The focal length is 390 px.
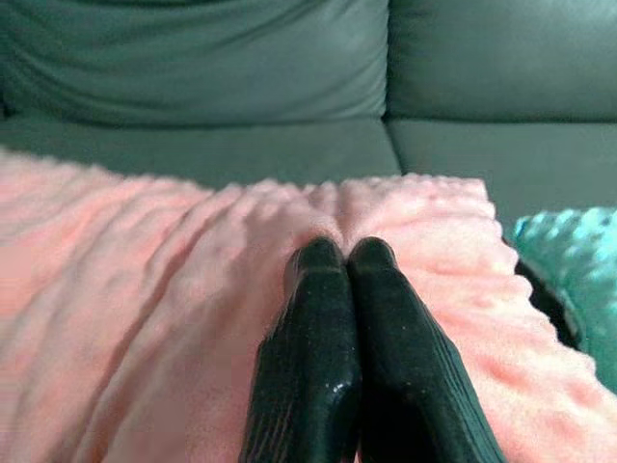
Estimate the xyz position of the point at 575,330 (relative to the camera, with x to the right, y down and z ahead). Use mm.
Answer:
(227, 85, 334)

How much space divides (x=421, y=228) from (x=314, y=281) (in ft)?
0.24

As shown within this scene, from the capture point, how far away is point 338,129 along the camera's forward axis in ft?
1.74

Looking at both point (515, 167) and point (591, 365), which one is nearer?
point (591, 365)

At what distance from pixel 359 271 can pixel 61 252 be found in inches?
5.01

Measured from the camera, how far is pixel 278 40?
1.548 ft

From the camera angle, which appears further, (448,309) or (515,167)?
(515,167)

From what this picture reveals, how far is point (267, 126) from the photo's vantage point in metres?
0.52

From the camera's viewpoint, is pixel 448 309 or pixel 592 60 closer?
pixel 448 309

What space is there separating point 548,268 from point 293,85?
355 millimetres

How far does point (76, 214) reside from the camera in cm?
16.1

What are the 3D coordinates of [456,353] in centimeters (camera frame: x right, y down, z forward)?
(2.4, 2.0, 6.3)

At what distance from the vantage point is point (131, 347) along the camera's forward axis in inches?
4.55

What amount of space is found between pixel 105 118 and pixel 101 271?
16.48 inches

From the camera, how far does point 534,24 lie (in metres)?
0.51

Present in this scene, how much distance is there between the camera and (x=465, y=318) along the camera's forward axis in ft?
0.38

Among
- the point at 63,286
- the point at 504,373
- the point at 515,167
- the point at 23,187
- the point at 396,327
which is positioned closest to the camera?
the point at 396,327

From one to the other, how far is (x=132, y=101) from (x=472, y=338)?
0.49 meters

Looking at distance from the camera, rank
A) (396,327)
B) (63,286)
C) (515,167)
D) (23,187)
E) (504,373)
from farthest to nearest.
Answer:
1. (515,167)
2. (23,187)
3. (63,286)
4. (504,373)
5. (396,327)

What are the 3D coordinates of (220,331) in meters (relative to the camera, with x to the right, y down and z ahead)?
(-0.025, 0.028, 0.108)

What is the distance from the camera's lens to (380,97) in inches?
21.91

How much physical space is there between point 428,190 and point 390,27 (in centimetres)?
46.1

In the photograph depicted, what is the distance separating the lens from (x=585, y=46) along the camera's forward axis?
20.35 inches
